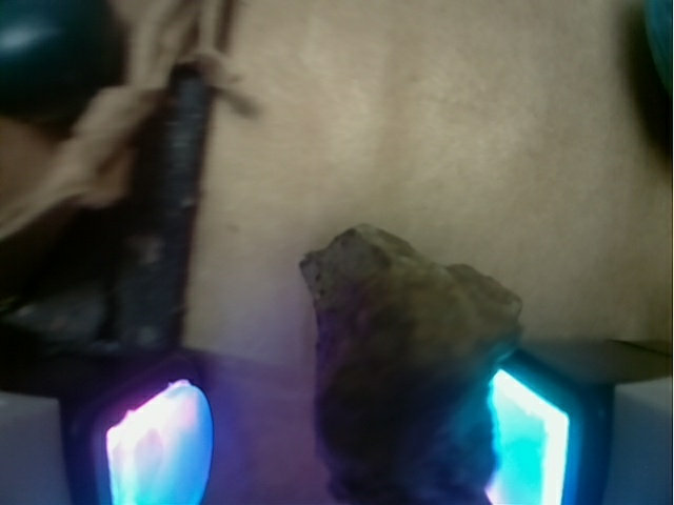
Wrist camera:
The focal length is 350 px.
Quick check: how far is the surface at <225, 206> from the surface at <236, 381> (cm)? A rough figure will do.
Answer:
I'd say 3 cm.
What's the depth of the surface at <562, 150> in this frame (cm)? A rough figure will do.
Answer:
Close to 6 cm.
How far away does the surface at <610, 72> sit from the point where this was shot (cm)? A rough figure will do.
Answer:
Looks like 5 cm.
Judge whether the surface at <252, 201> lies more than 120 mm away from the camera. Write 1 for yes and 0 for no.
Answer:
0
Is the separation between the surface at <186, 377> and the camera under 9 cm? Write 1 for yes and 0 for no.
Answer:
1
